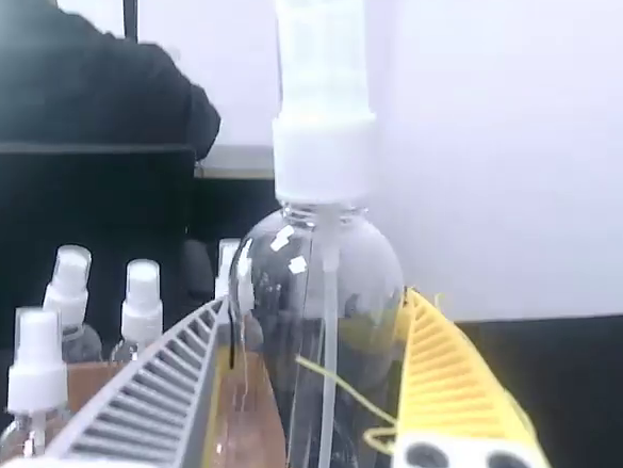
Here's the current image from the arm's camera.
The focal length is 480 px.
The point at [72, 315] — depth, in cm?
Around 29.2 cm.
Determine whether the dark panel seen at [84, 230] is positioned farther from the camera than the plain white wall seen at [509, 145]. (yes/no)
No.
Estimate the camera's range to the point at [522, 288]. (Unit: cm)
About 100.8 cm.
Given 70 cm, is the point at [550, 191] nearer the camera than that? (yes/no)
No.
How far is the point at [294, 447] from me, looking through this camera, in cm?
I'd say 11.5 cm.
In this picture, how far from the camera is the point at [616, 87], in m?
0.797 m, roughly.
